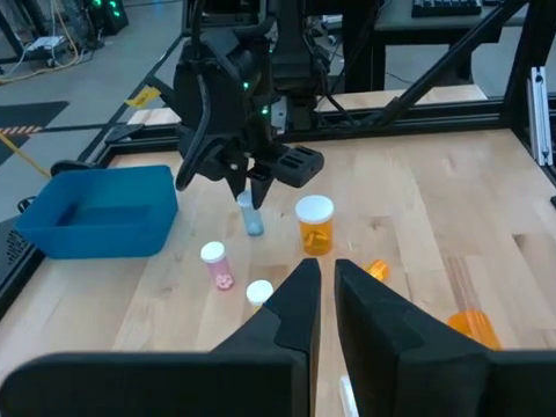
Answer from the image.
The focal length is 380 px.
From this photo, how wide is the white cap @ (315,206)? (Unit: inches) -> 1.8 inches.
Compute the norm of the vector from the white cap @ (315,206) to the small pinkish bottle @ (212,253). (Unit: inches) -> 5.1 inches.
